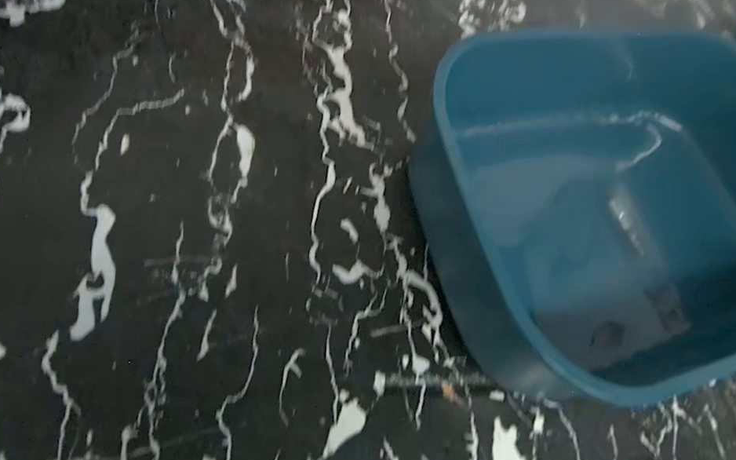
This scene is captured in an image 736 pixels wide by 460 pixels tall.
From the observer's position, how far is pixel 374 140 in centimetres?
28.4

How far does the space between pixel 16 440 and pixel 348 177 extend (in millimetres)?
166

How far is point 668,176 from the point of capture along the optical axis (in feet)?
1.107

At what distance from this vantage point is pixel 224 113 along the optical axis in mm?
264

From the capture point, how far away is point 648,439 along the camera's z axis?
26.2 cm

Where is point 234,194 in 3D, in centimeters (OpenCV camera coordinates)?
(-6.3, -1.7, 24.8)

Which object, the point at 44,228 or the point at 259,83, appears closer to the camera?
the point at 44,228

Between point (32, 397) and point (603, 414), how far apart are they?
0.803ft

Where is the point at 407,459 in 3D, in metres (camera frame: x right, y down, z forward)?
(0.016, 0.088, 0.225)

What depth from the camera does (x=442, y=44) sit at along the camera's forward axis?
1.083 feet

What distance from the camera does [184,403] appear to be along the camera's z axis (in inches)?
8.24

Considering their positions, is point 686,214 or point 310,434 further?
point 686,214

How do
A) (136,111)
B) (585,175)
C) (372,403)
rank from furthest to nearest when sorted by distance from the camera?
1. (585,175)
2. (136,111)
3. (372,403)

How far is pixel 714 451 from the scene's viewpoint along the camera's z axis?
271mm

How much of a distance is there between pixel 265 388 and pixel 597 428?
15.8 cm

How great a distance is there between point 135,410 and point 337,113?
0.533 ft

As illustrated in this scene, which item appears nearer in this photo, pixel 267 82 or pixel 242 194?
pixel 242 194

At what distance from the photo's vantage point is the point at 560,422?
0.252 meters

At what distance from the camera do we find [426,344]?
24.7 cm

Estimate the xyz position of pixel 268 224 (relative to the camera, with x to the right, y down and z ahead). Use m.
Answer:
(-0.046, -0.003, 0.247)

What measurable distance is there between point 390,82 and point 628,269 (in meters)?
0.169

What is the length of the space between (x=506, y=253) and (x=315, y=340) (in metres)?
0.110

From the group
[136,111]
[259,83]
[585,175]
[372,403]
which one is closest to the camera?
[372,403]
